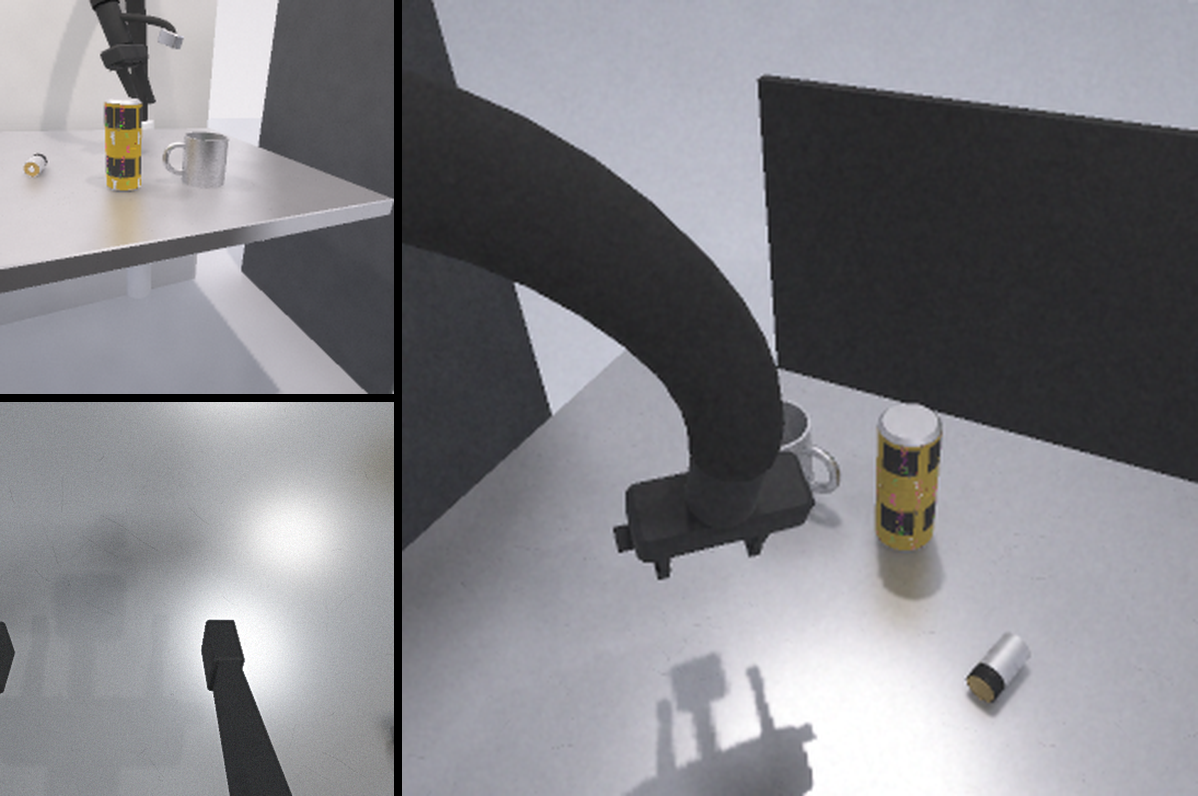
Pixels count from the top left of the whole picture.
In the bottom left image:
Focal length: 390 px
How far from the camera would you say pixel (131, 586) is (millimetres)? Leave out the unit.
221
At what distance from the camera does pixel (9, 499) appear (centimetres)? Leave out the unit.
19.9
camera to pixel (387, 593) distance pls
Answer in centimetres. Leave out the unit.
23.3
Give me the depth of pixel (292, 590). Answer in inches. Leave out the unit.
9.0
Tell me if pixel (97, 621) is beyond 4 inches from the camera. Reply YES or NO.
YES.
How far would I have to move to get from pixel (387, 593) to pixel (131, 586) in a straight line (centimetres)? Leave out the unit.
14.4
